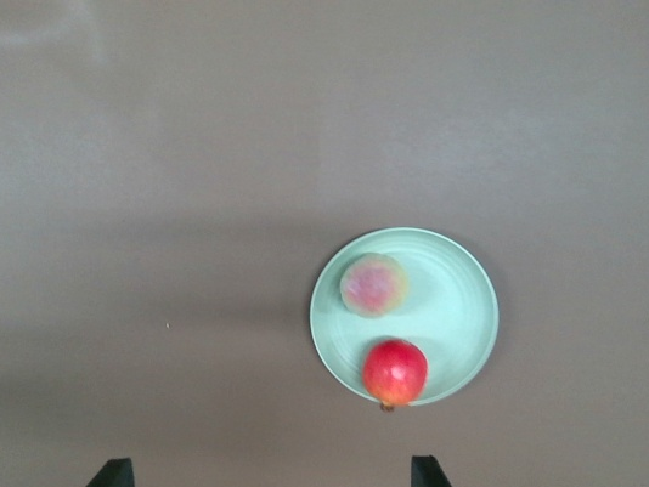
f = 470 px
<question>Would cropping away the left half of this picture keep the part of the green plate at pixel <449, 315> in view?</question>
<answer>Yes.</answer>
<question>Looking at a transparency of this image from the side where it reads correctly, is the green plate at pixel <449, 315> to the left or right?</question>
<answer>Right.</answer>
